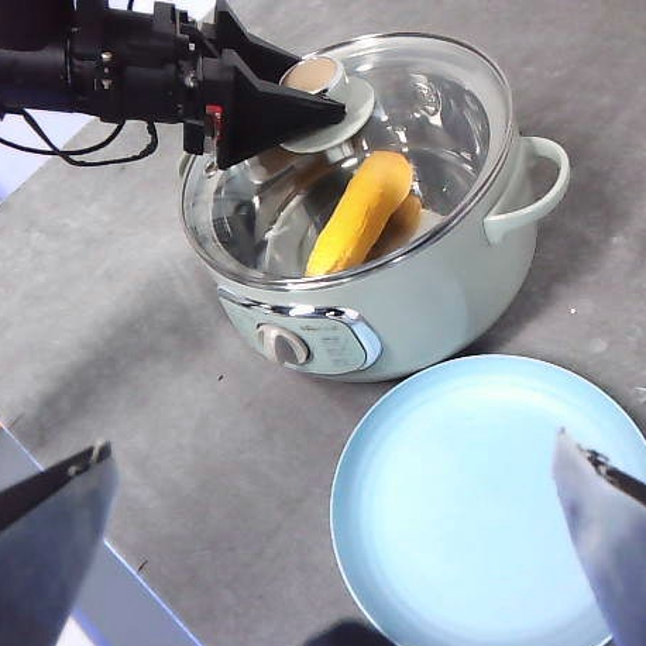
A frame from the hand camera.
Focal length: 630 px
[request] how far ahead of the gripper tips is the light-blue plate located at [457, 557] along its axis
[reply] 199 millimetres
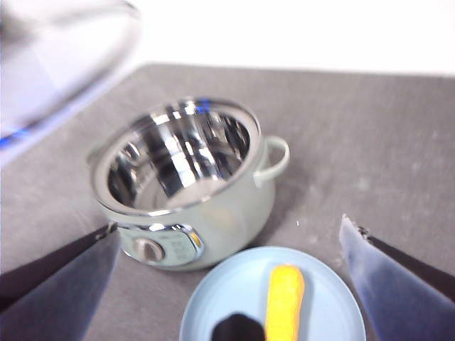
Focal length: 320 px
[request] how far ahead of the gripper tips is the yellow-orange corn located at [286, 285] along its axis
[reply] 175 millimetres
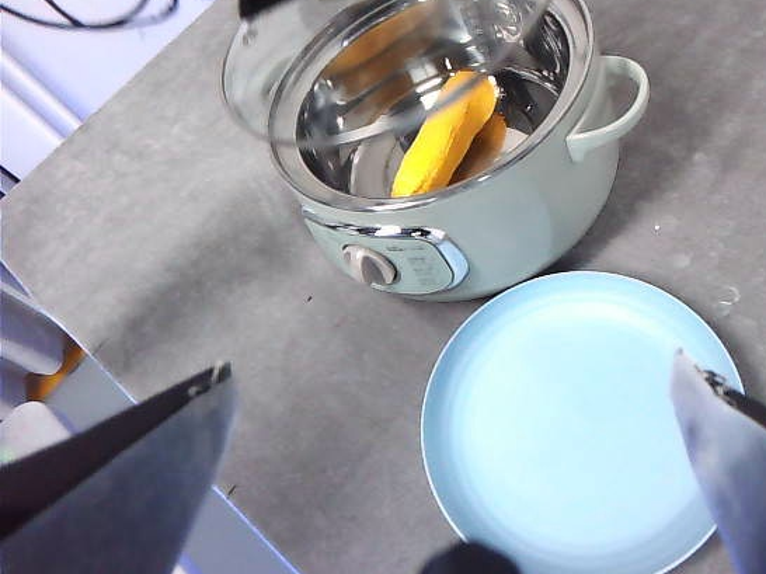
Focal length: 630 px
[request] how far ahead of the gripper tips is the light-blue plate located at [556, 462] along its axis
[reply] 206 millimetres
